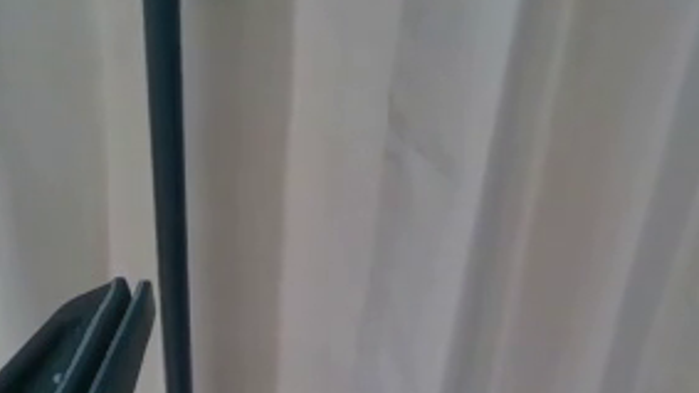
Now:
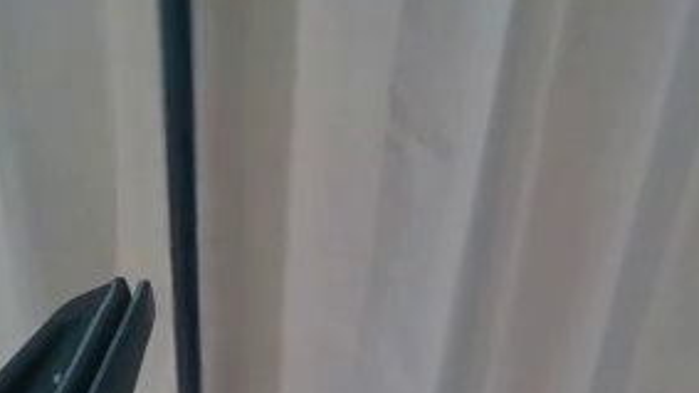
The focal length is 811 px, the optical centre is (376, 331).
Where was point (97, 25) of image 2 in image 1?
[83, 33]
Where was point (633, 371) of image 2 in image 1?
[639, 388]
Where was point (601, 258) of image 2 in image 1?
[606, 273]
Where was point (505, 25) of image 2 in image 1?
[507, 35]
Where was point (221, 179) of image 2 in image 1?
[213, 191]
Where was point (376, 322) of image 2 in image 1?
[374, 338]
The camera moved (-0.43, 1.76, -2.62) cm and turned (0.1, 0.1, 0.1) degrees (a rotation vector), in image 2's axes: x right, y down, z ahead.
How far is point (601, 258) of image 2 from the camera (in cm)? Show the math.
Same point in image 1: (606, 273)
Lens distortion: small
Corrected for the turn = (606, 273) rotated by (-0.1, -0.1, -0.1) degrees = (604, 274)
Shift in y = 274 − 258 = 16 px
Pixels from centre = 274 − 331 = -57 px
Depth = (focal length × move down − pixels from centre × move ahead) ÷ shift = (811 × 1.76 − (-57) × (-2.62)) ÷ 16 = (1427.36 − 149.34) ÷ 16 = 1278.02 ÷ 16 = 79.9 cm
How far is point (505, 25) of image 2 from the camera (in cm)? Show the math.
Same point in image 1: (507, 35)
Lens distortion: small
Corrected for the turn = (507, 35) rotated by (-0.1, -0.1, -0.1) degrees = (505, 36)
Shift in y = 36 − 25 = 11 px
Pixels from centre = 36 − 331 = -295 px
Depth = (focal length × move down − pixels from centre × move ahead) ÷ shift = (811 × 1.76 − (-295) × (-2.62)) ÷ 11 = (1427.36 − 772.9) ÷ 11 = 654.46 ÷ 11 = 59.5 cm
